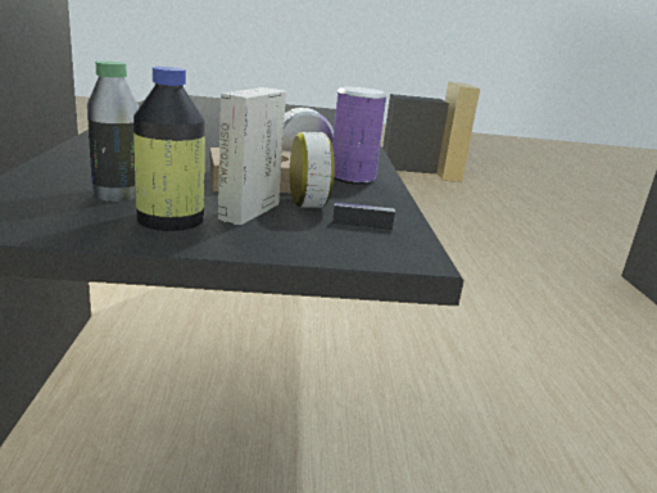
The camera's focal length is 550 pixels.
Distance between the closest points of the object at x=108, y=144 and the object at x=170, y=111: 41 mm
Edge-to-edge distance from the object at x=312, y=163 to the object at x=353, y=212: 14 mm
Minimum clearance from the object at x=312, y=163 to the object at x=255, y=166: 17 mm
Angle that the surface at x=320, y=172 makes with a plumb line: 12 deg
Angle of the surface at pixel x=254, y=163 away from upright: 0 deg
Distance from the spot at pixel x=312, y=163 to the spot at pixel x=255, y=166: 62 mm
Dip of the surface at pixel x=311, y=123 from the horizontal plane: 90 deg
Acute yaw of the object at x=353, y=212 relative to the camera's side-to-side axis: 3 deg
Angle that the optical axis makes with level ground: 22 deg
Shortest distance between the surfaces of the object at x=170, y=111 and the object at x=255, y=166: 14 mm
